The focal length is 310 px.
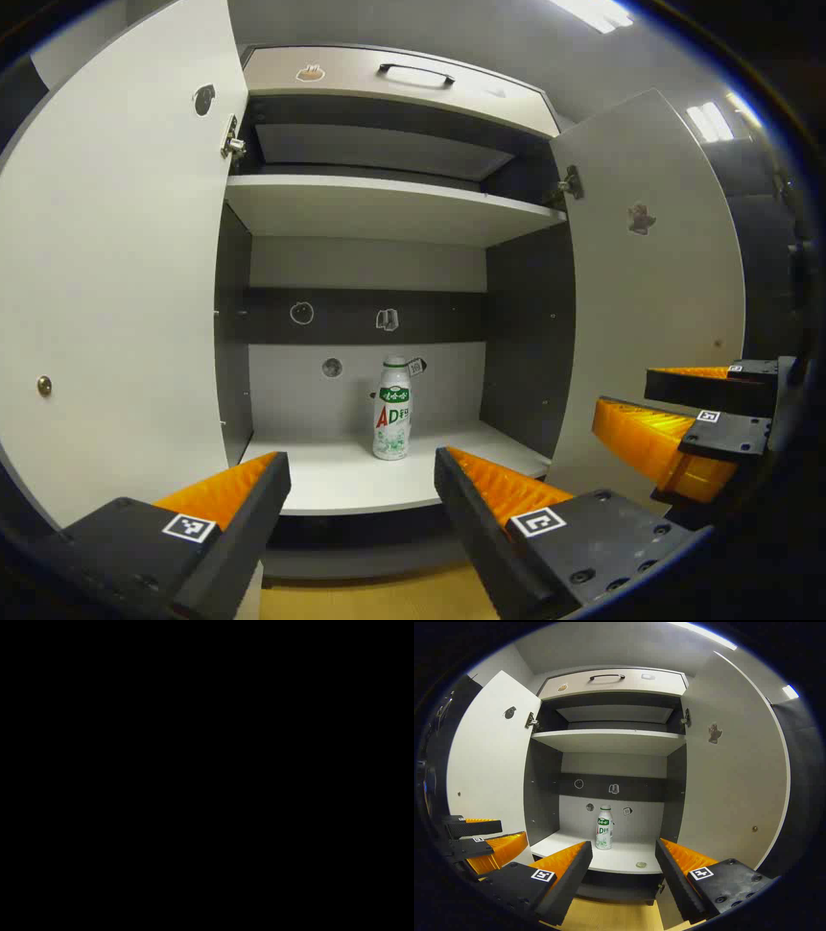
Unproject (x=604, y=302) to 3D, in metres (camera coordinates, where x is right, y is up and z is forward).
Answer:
(0.259, 0.011, 0.353)

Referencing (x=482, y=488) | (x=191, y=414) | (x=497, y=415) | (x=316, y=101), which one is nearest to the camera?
(x=482, y=488)

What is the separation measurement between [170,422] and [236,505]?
0.457ft

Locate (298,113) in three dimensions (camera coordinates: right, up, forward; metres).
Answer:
(-0.155, 0.341, 0.352)

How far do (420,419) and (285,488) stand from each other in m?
0.52

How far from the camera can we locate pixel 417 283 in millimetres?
616

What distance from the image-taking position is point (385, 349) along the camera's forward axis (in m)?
0.59

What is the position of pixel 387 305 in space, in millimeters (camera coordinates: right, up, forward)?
(-50, 9, 593)

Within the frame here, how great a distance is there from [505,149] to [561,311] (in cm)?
33.3

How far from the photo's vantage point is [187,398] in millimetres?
196

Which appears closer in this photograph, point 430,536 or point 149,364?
point 149,364

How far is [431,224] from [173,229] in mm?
398

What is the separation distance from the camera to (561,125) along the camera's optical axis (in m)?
0.39

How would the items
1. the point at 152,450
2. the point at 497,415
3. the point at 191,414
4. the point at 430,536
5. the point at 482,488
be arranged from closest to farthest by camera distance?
the point at 482,488
the point at 152,450
the point at 191,414
the point at 430,536
the point at 497,415

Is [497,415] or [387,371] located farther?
[497,415]

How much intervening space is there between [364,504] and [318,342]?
33.8cm

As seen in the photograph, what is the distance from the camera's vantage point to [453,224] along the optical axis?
493 mm

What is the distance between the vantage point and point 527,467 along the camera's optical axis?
1.395 ft

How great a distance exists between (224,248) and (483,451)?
0.57 metres

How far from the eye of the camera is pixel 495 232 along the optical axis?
540 mm

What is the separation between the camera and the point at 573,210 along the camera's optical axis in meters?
0.39

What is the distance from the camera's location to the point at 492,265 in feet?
2.13

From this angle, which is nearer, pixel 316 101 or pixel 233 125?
pixel 233 125
